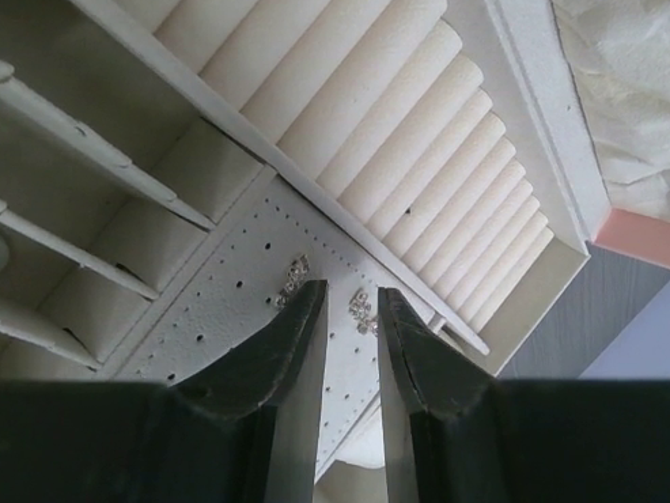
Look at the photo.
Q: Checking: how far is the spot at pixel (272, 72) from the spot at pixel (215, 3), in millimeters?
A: 20 millimetres.
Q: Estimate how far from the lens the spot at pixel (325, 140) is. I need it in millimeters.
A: 135 millimetres.
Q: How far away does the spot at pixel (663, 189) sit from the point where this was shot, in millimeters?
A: 196 millimetres.
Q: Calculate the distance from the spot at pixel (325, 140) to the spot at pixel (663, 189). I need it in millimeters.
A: 142 millimetres.
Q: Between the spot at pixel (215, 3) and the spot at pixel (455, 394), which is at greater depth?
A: The spot at pixel (215, 3).
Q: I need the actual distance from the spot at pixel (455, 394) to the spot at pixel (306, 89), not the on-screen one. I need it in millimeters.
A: 83 millimetres.
